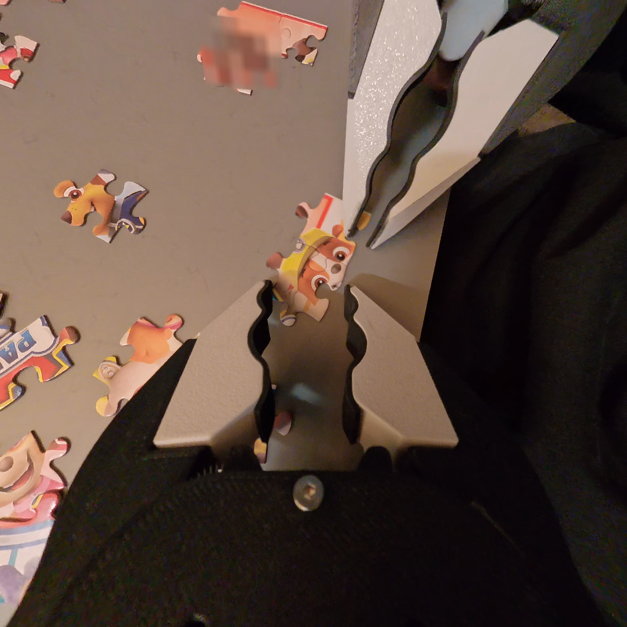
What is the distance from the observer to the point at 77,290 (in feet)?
0.478

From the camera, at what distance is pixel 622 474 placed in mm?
104

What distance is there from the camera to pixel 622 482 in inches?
4.06

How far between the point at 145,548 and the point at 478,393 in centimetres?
16.1

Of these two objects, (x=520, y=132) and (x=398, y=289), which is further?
(x=520, y=132)

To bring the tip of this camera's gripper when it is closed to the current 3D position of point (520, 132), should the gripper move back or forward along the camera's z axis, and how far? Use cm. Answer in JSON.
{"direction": "forward", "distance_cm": 12.6}

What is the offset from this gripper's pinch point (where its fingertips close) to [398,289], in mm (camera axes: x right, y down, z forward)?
(51, 0, 5)

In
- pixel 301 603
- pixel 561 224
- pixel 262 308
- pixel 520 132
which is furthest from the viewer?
pixel 520 132

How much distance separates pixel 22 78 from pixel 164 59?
8.9 cm

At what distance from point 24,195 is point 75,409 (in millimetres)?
129

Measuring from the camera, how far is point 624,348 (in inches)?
4.45

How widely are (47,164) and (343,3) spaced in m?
0.239

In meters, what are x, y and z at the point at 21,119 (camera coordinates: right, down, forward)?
(-0.182, -0.121, 0.164)

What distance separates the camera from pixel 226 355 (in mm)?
87

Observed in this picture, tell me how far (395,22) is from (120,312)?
18.4 centimetres

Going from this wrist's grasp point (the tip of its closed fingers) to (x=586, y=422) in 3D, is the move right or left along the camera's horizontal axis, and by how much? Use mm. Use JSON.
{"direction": "right", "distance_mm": 115}

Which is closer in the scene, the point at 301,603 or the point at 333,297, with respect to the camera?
the point at 301,603

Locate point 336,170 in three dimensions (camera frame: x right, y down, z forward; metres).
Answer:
(0.015, -0.093, 0.172)

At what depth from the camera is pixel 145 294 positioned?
14.8cm

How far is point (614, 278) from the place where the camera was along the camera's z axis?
0.385 ft

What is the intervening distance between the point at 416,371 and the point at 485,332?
0.109 meters

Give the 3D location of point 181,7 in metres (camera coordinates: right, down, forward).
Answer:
(-0.095, -0.221, 0.190)

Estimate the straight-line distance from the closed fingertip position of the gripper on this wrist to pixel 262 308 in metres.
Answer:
0.049

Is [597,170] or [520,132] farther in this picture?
[520,132]

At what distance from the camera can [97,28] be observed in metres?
0.181

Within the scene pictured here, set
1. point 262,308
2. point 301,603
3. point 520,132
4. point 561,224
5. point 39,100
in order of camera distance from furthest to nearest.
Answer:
point 520,132 > point 39,100 > point 561,224 > point 262,308 > point 301,603

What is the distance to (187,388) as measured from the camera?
76 millimetres
